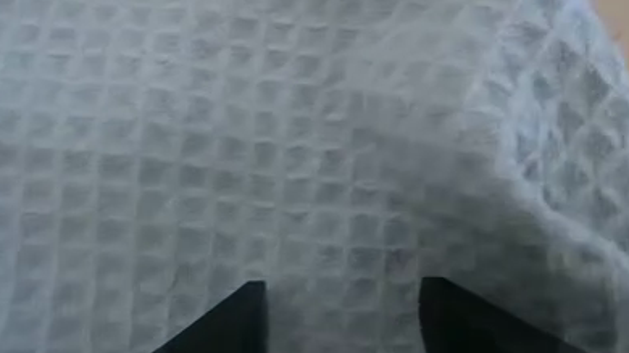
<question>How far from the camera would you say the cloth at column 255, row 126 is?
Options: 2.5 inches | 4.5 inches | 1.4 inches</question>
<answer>4.5 inches</answer>
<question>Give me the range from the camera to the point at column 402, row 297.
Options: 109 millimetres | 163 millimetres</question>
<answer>109 millimetres</answer>
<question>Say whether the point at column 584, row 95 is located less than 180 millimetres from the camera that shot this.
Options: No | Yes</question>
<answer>Yes</answer>
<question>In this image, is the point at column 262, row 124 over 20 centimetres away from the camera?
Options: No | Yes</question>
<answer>No</answer>
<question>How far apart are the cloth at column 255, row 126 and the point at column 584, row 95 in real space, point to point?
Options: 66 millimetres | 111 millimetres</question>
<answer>66 millimetres</answer>
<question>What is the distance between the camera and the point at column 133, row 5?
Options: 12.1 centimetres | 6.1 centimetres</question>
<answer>12.1 centimetres</answer>
